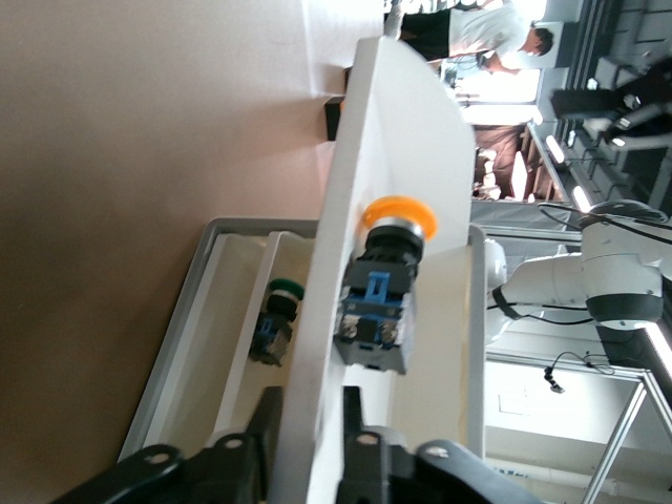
Would the tool's pointing direction hit within 3 centimeters of the button at (380, 293)?
nope

How far must you still advance to be level with the button at (380, 293) in centimetres?
1.2 centimeters

